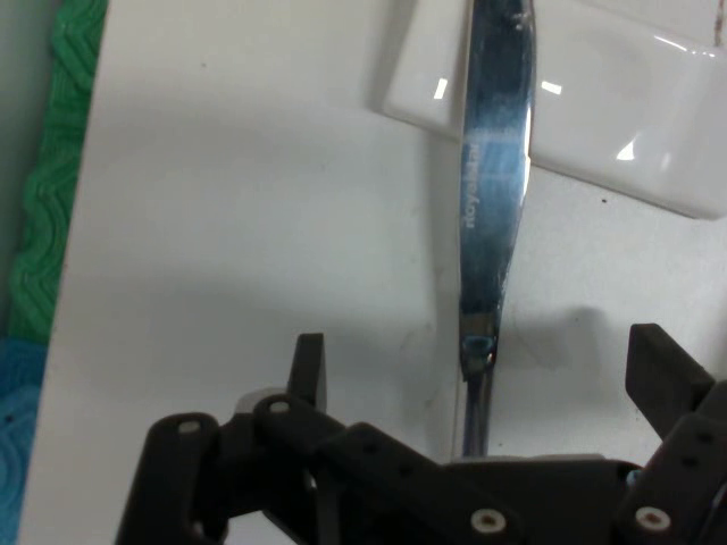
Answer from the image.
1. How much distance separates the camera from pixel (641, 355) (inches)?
7.0 in
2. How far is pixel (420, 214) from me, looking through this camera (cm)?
21.0 cm
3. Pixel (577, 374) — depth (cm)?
21.2 cm
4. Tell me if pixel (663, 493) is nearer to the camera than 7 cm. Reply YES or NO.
NO
